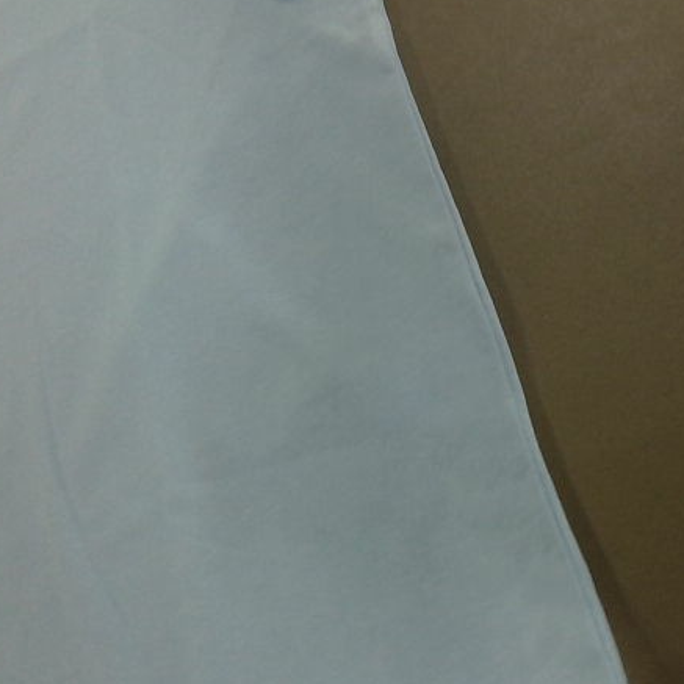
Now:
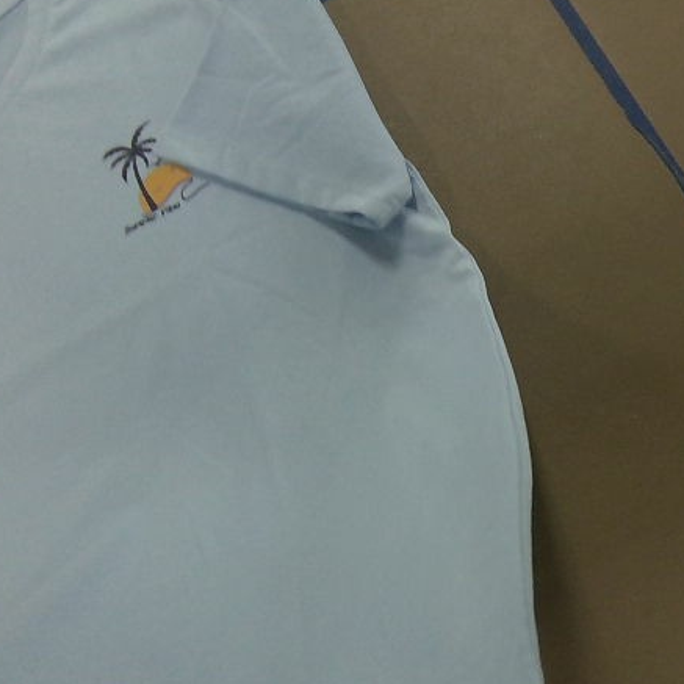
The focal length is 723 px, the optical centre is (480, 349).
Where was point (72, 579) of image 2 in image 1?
out of view
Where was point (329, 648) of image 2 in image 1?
out of view
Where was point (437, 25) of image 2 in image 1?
out of view
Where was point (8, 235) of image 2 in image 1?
out of view
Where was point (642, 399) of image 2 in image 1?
out of view
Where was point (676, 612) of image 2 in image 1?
out of view
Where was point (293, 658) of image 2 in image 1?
out of view
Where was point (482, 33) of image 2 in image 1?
out of view
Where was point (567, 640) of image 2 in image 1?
out of view
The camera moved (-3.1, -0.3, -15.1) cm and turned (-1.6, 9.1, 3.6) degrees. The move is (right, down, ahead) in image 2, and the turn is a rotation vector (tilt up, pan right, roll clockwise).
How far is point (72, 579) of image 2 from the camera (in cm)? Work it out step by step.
In image 1: out of view, so can't triangulate
Estimated depth ≈ 39.3 cm
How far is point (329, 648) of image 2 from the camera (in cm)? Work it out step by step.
In image 1: out of view, so can't triangulate
Estimated depth ≈ 36.0 cm
